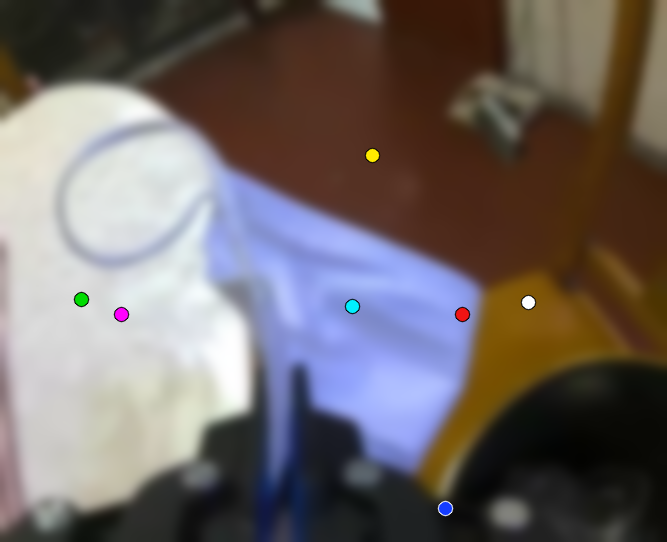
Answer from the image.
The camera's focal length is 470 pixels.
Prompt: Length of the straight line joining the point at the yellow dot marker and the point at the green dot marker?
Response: Approx. 51.3 inches

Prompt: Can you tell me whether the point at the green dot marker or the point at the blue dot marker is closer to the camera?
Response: The point at the blue dot marker

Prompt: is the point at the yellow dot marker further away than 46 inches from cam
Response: Yep

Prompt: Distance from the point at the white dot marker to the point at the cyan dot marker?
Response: Approx. 20.9 inches

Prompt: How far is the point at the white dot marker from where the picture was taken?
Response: Approx. 23.7 inches

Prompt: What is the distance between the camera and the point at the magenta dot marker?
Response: Approx. 10.1 inches

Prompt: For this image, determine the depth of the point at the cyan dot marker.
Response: Approx. 5.5 inches

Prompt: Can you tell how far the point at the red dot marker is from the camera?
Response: Approx. 5.9 inches

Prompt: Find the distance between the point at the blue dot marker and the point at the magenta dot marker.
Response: Approx. 9.1 inches

